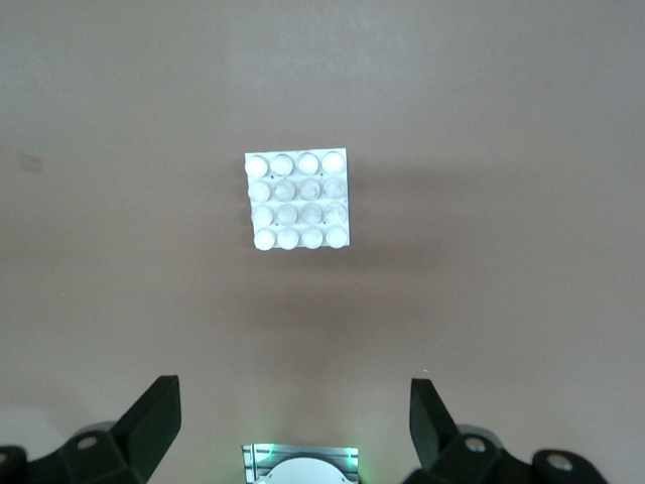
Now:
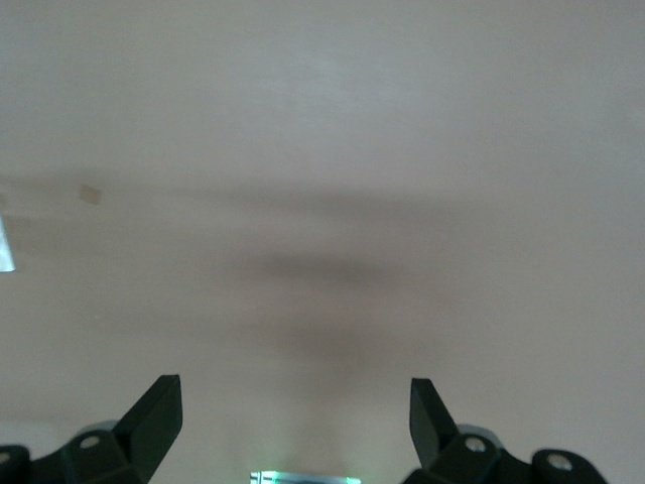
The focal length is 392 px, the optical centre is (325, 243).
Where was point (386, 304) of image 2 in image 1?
[365, 259]
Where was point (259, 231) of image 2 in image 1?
[214, 188]
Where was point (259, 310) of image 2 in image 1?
[227, 275]
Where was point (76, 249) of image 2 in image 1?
[28, 225]
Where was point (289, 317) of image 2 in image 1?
[260, 281]
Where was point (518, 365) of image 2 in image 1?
[523, 318]
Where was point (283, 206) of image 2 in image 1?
[236, 157]
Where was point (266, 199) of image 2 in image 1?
[217, 151]
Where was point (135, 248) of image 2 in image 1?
[88, 219]
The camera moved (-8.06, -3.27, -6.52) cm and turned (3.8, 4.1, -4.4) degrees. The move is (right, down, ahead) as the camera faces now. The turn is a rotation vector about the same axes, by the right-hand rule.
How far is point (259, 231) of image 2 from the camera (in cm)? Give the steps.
Same point in image 1: (214, 188)
Lens distortion: small
Without the rotation = (214, 188) rotated by (-3.8, -4.1, 4.4) degrees = (188, 204)
Disparity in x = 188 - 259 = -71 px
Pixels from centre = 188 - 325 = -137 px
Depth = (focal length × move right - pixels from centre × move ahead) / disparity = (392 × (-8.06) - (-137) × (-6.52)) / (-71) = (-3159.52 - 893.24) / (-71) = -4052.76 / (-71) = 57.1 cm
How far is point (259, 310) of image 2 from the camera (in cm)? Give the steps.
Same point in image 1: (227, 275)
Lens distortion: small
Without the rotation = (227, 275) rotated by (-3.8, -4.1, 4.4) degrees = (193, 293)
Disparity in x = 193 - 259 = -66 px
Pixels from centre = 193 - 325 = -132 px
Depth = (focal length × move right - pixels from centre × move ahead) / disparity = (392 × (-8.06) - (-132) × (-6.52)) / (-66) = (-3159.52 - 860.64) / (-66) = -4020.16 / (-66) = 60.9 cm
